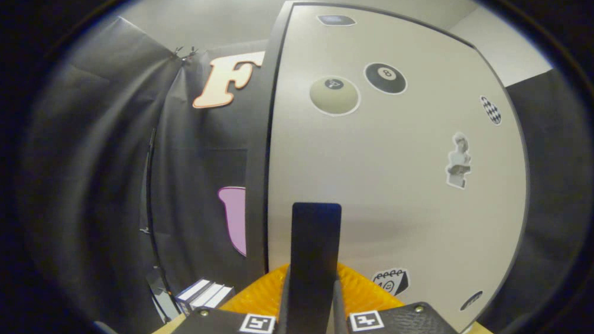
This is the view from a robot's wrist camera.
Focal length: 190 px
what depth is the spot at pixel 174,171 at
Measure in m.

0.619 meters

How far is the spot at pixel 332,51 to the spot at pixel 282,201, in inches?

7.6 inches

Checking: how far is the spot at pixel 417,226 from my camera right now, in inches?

5.8 inches

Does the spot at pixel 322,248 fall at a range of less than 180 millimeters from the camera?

yes

